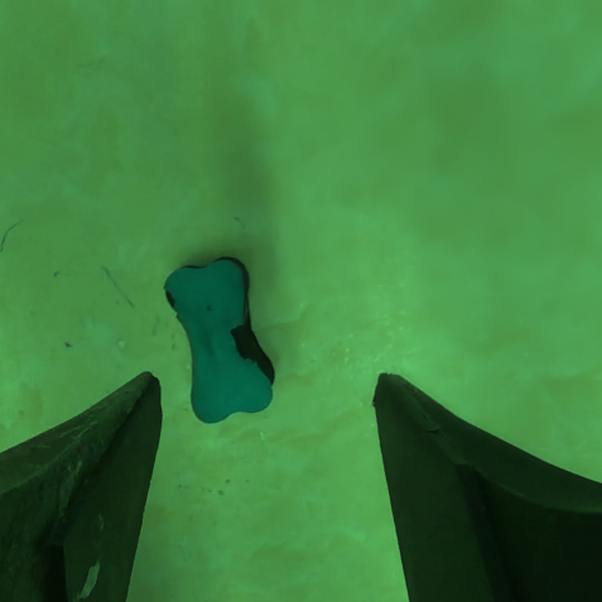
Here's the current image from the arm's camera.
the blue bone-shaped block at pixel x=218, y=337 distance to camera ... 244 millimetres.
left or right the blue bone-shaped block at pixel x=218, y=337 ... Left.
